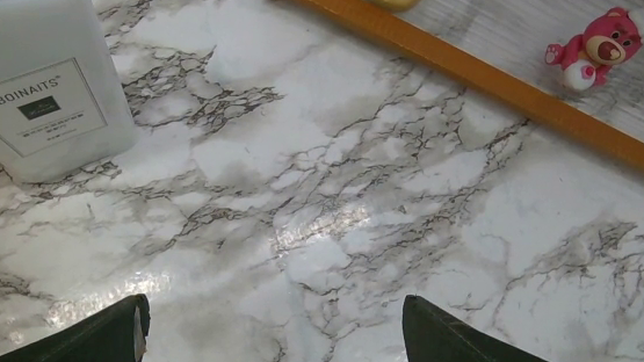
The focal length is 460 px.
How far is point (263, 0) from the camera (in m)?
0.329
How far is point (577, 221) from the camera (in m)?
0.361
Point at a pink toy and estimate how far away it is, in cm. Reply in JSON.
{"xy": [610, 41], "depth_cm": 30.8}
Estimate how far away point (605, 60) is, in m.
0.318
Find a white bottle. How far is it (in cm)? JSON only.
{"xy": [17, 73], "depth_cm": 17.3}
